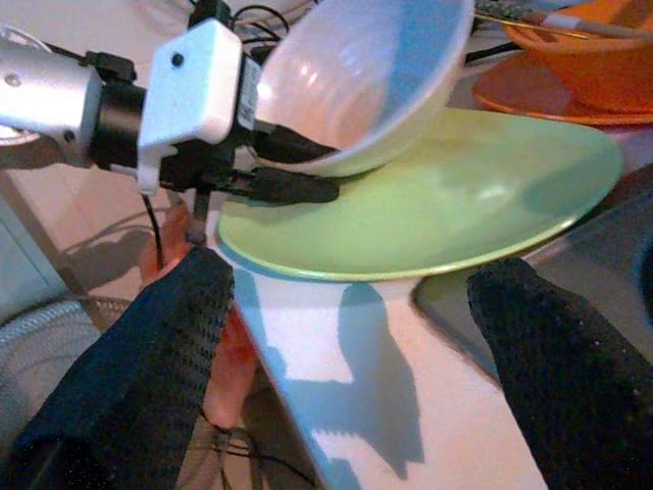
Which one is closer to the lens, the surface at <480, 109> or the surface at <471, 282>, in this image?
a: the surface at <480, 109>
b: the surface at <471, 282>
b: the surface at <471, 282>
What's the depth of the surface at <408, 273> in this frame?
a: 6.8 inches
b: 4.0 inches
a: 6.8 inches
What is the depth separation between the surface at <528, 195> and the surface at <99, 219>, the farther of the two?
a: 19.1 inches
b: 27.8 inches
a: 19.1 inches
